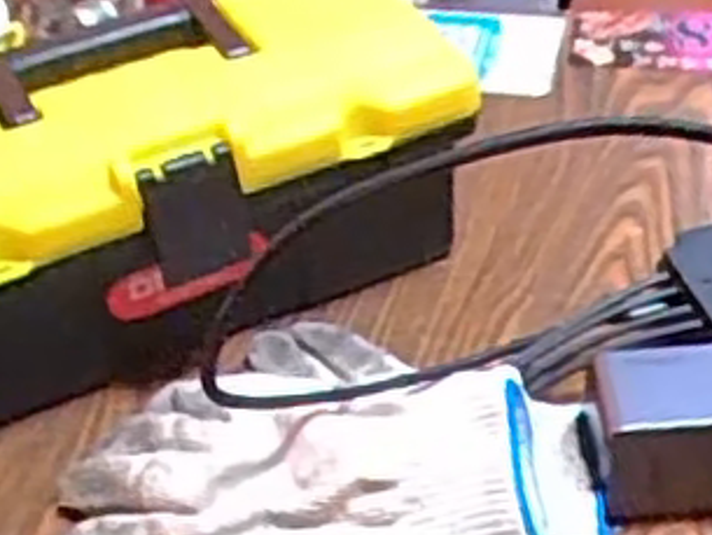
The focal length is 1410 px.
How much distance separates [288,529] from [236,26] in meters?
0.251

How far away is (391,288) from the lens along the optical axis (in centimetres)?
69.3

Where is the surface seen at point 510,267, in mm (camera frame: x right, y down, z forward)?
(78, 0, 710)

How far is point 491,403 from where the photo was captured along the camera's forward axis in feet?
1.881

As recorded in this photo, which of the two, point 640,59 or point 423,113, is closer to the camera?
point 423,113

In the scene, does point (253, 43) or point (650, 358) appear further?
point (253, 43)

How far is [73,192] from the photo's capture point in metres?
0.599

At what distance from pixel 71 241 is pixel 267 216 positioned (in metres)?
0.092

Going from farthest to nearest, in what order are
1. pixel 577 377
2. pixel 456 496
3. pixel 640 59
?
1. pixel 640 59
2. pixel 577 377
3. pixel 456 496

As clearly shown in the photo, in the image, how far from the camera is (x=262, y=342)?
0.656 m

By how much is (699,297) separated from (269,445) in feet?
0.656

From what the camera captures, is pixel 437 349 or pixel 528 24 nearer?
pixel 437 349

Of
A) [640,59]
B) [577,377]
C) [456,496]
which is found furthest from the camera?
[640,59]

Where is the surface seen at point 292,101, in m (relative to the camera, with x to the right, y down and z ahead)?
(-0.028, -0.073, 0.623)

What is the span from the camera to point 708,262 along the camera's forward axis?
2.070ft

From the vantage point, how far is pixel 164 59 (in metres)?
0.648

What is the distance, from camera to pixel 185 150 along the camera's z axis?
0.604 meters

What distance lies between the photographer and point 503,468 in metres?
0.555

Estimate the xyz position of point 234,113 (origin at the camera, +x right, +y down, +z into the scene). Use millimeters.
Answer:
(-53, -68, 617)

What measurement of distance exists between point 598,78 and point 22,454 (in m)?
0.413

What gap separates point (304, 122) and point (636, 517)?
21.9cm

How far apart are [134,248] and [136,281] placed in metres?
0.015

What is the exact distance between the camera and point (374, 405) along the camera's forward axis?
58.7 centimetres
